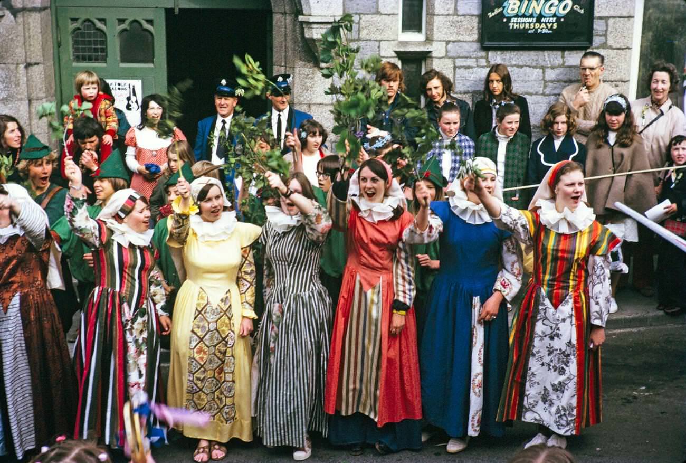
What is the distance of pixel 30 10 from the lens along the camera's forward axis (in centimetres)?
889

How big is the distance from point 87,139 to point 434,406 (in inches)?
130

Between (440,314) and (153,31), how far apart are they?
203 inches

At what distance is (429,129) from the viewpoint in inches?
203

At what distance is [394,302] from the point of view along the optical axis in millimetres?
5504

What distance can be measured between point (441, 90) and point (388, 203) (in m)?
3.04

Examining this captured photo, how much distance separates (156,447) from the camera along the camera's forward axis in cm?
569

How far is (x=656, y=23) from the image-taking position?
377 inches

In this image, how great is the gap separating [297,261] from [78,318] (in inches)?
118

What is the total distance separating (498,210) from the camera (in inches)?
208

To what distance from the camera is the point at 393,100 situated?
26.2 feet

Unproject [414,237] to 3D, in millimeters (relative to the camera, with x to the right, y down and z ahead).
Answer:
(405, 33, 5359)

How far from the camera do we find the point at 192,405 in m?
5.54

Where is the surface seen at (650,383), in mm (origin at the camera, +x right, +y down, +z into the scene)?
(2198, 1083, 6766)

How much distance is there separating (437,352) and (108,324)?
1923 mm

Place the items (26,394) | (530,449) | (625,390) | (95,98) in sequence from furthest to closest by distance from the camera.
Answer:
(95,98) → (625,390) → (26,394) → (530,449)

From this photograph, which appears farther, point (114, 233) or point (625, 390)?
point (625, 390)

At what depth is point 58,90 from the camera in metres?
9.33

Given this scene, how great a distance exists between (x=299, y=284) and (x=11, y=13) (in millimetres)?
4921

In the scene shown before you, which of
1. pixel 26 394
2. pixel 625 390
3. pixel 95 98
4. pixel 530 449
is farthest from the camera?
pixel 95 98

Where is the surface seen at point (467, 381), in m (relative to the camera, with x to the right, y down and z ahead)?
(0.74, 0.89, 5.60)

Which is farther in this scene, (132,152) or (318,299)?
(132,152)

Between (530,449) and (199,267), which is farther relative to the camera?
(199,267)
